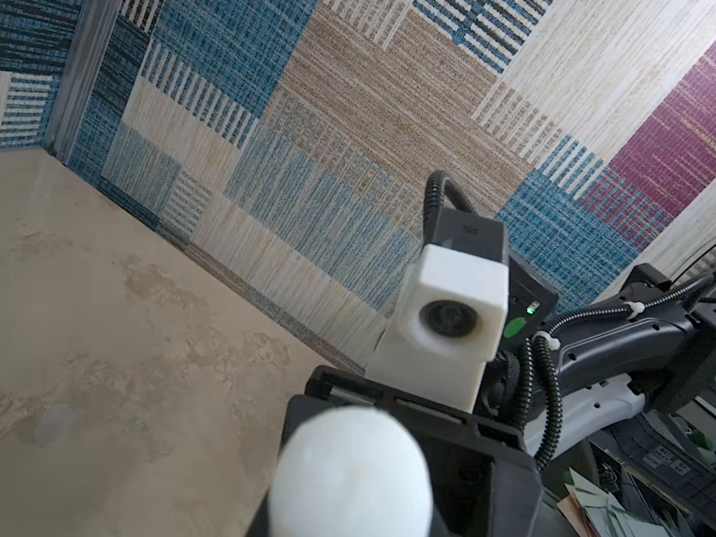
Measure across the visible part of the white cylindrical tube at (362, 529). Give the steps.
Actual size ≈ 2.2 cm
Edge pixels: (270, 529), (428, 529)
Size in the image = 428 − 270 = 158 px
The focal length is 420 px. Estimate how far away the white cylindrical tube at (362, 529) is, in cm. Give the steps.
Distance from the camera = focal length × actual size ÷ size in the image = 420 × 2.2 ÷ 158 = 5.8 cm
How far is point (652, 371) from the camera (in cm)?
39.0
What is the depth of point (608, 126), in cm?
59.8
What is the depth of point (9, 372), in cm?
40.9
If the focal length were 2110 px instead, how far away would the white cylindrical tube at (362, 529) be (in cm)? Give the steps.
Distance from the camera = focal length × actual size ÷ size in the image = 2110 × 2.2 ÷ 158 = 29.4 cm
